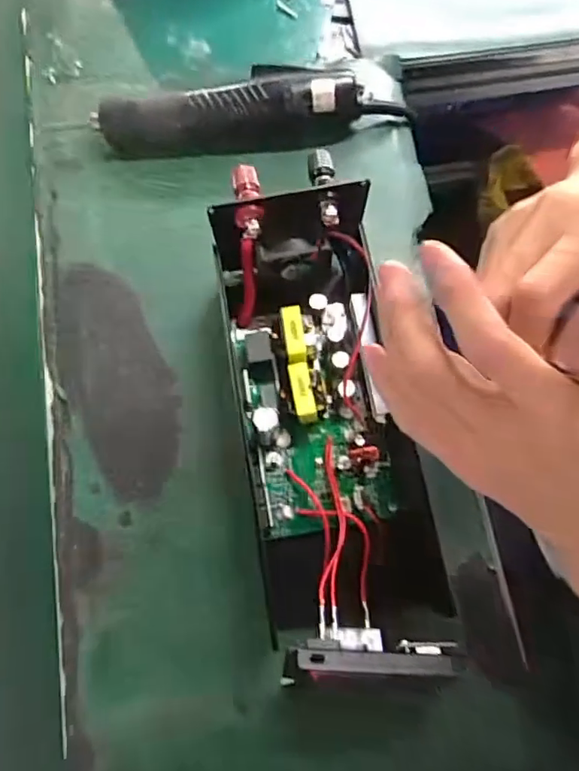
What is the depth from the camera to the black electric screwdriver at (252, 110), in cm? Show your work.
Edge pixels: (94, 118), (403, 100)
Real size parallel to the image plane ≈ 24.3 cm
Size in pixels = sqrt((403 - 94)^2 + (118 - 100)^2) = 310 px
Focal length ≈ 540 px
Depth = focal length * real size / size in pixels = 540 * 24.3 / 310 = 42.3 cm
